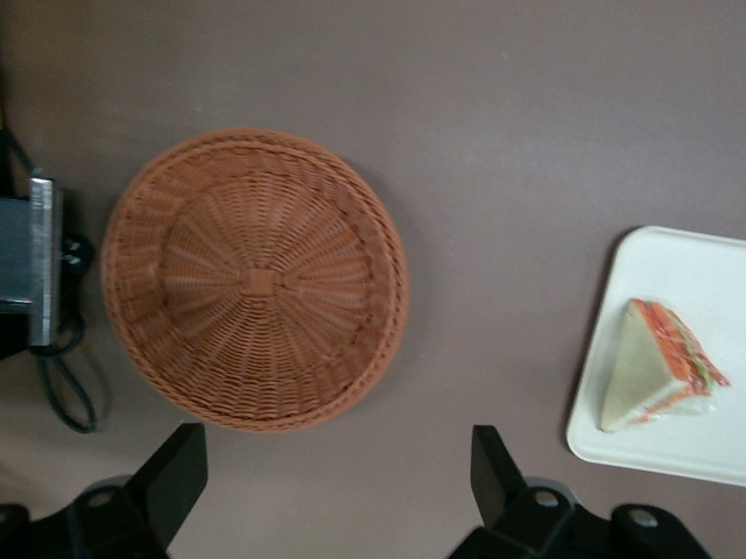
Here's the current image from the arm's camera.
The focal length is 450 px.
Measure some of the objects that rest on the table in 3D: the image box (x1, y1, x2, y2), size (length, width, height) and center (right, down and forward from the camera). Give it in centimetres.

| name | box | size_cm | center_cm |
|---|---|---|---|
| brown wicker basket | [103, 129, 408, 431] | [28.3, 28.2, 6.0] | [-11.2, 0.5, 45.4] |

